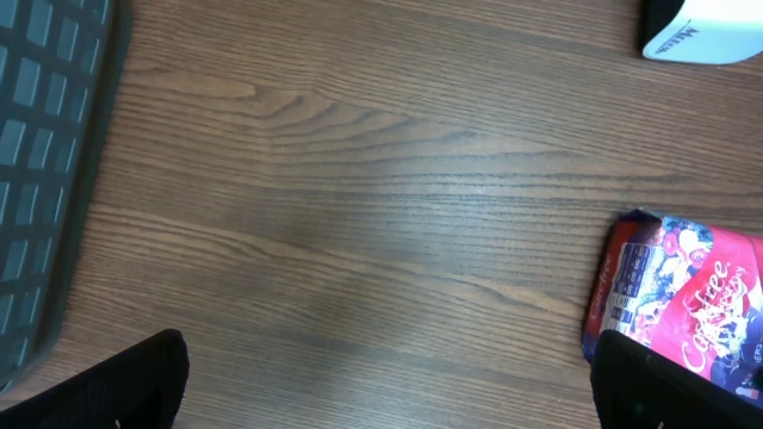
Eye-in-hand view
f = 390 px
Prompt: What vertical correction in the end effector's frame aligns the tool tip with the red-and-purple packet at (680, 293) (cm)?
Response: 9.4 cm down

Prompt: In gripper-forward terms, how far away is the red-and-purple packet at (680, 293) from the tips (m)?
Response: 0.145 m

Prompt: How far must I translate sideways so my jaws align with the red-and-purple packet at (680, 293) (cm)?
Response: 20.7 cm right

